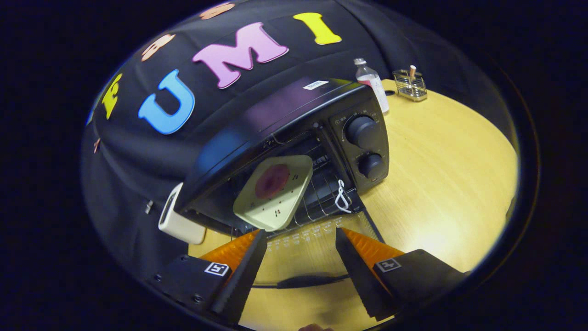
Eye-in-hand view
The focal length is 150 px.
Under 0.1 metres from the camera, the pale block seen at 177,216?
no
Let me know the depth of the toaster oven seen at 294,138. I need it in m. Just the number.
0.137
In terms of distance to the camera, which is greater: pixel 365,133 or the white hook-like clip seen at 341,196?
white hook-like clip seen at 341,196
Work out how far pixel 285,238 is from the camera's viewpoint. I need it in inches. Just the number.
10.5
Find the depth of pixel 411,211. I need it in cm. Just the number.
18.3
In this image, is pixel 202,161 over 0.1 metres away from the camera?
yes
